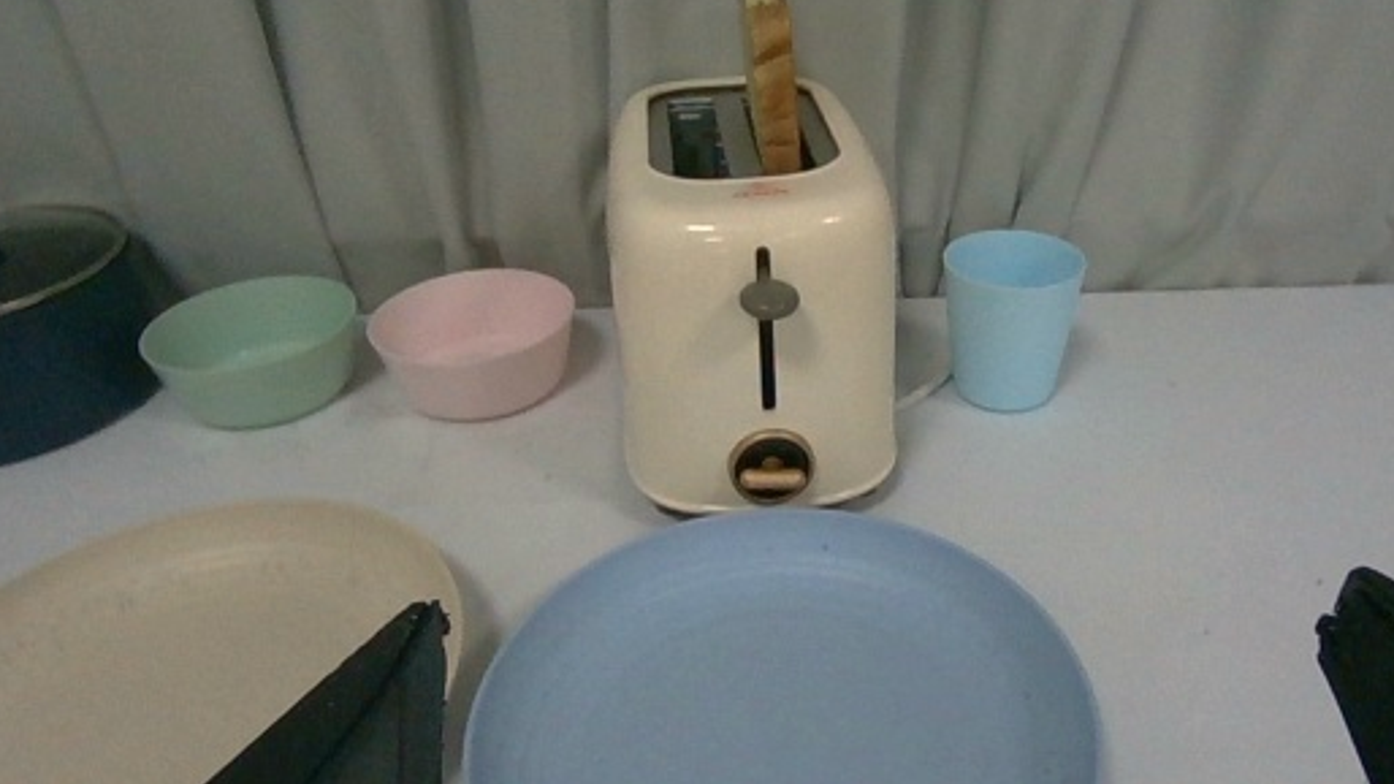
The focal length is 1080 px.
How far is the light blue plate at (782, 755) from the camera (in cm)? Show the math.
True span ≈ 22.2 cm
Opposite edges: (467, 756), (1099, 756)
Span in pixels = 1099 − 467 = 632 px
Distance from the camera = focal length × true span / span in pixels = 1080 × 22.2 / 632 = 37.9 cm
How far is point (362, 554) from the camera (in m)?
0.488
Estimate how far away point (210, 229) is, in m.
0.661
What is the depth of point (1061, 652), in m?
0.415
